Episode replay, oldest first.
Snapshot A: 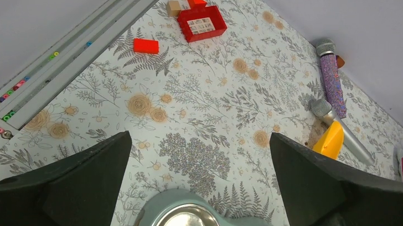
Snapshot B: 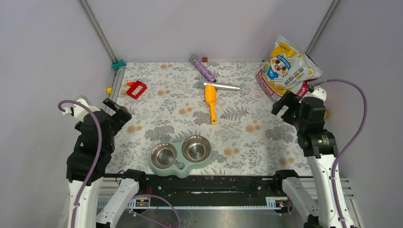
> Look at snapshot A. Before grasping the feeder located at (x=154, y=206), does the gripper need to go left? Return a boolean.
true
